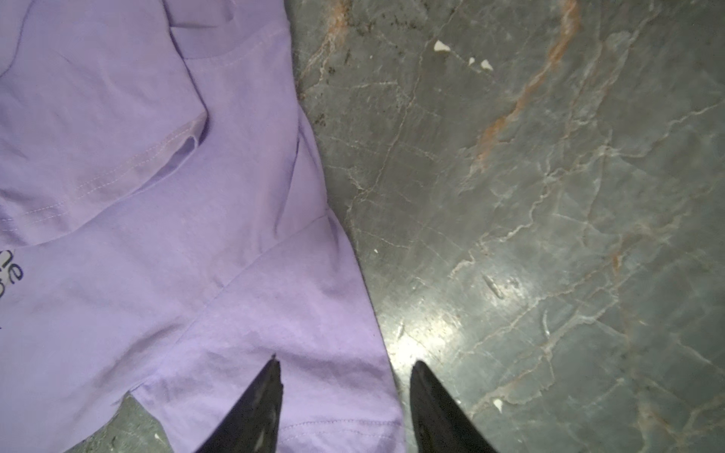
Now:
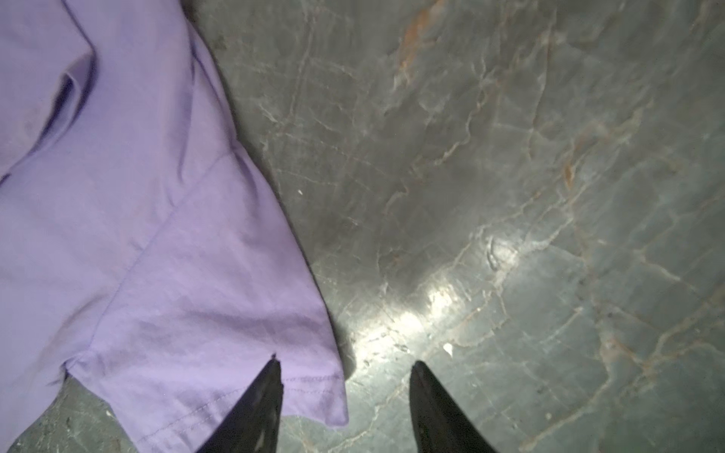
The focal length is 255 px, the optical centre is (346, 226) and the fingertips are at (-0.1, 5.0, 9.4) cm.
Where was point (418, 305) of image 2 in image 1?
[474, 362]
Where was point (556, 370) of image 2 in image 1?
[596, 434]
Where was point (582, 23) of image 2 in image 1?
[633, 143]
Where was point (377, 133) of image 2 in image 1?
[451, 209]
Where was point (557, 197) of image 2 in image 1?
[605, 280]
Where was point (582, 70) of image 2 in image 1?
[631, 179]
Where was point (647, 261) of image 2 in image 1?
[681, 344]
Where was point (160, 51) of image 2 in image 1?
[270, 122]
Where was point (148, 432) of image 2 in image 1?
out of view
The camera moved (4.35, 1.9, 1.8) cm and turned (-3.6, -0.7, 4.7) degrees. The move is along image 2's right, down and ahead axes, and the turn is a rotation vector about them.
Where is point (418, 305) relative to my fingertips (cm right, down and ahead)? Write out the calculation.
Same point in image 1: (474, 362)
Lens distortion: small
With the camera's turn undone = (474, 362) rotated by (3.6, 0.7, -4.7) degrees = (484, 332)
Shift in x = 484 - 418 = 66 px
Pixels from centre = 484 - 346 = 138 px
Depth = (focal length · move right - pixels from centre · move ahead) / shift = (255 · 4.35 - 138 · 1.8) / 66 = (1109.25 - 248.4) / 66 = 860.85 / 66 = 13.0 cm
Right of the camera ≈ 3.7 cm
Down from the camera ≈ 3.8 cm
From the fingertips = (right, down, depth) - fingertips = (3.7, 3.8, 13.0) - (-0.1, 5.0, 9.4) = (3.8, -1.2, 3.6) cm
Between the fingers? no
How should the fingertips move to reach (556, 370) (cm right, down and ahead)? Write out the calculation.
Same point in image 1: (596, 434)
Lens distortion: small
With the camera's turn undone = (596, 434) rotated by (3.6, 0.7, -4.7) degrees = (606, 391)
Shift in x = 606 - 556 = 50 px
Pixels from centre = 606 - 346 = 260 px
Depth = (focal length · move right - pixels from centre · move ahead) / shift = (255 · 4.35 - 260 · 1.8) / 50 = (1109.25 - 468) / 50 = 641.25 / 50 = 12.8 cm
Right of the camera ≈ 10.6 cm
Down from the camera ≈ 6.8 cm
From the fingertips = (right, down, depth) - fingertips = (10.6, 6.8, 12.8) - (-0.1, 5.0, 9.4) = (10.7, 1.8, 3.4) cm
Between the fingers? no
